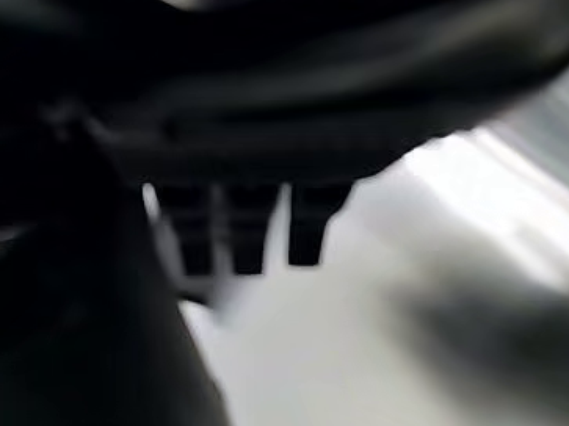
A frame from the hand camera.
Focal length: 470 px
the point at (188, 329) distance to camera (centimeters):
7.7
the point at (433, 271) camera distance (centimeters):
31.0
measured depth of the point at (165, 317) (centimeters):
7.0
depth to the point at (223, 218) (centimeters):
12.1
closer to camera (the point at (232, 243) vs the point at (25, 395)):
point at (25, 395)
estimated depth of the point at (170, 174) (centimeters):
6.9
